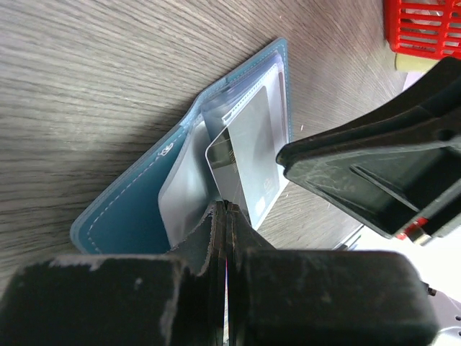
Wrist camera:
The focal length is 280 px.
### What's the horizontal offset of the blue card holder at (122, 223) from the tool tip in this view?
left by 4 cm

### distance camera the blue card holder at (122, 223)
11 cm

